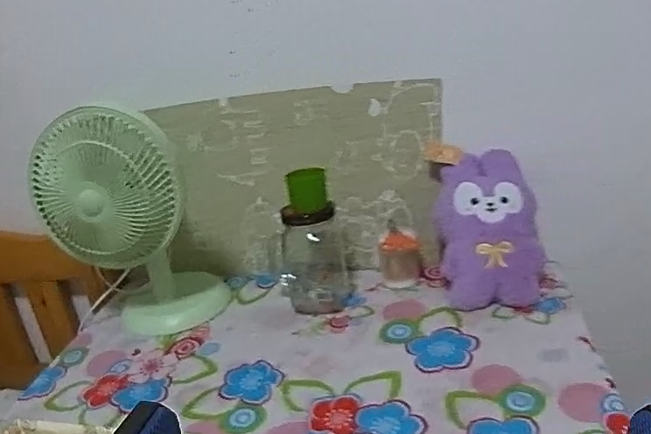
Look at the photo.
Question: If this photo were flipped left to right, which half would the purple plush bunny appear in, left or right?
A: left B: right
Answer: A

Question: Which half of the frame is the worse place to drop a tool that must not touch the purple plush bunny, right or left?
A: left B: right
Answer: B

